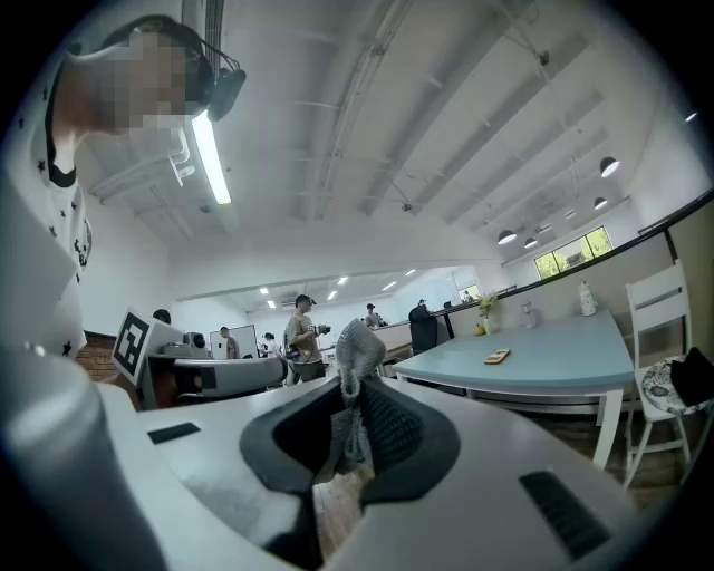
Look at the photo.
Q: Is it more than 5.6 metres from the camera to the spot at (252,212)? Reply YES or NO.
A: NO
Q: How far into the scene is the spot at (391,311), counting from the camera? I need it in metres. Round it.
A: 4.8
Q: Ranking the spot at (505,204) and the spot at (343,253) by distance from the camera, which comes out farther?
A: spot at (505,204)
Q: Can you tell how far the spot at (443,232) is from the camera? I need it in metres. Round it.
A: 4.3
